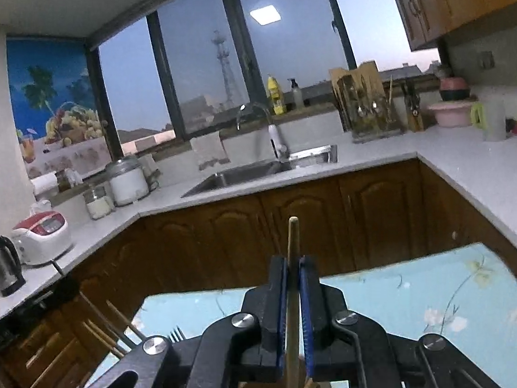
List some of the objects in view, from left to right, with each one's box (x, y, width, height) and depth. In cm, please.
- glass jar: [82, 186, 33, 34], 154.1 cm
- white cooker: [105, 156, 45, 50], 166.6 cm
- stainless steel sink: [182, 145, 155, 52], 158.3 cm
- yellow bottle: [267, 75, 19, 40], 165.5 cm

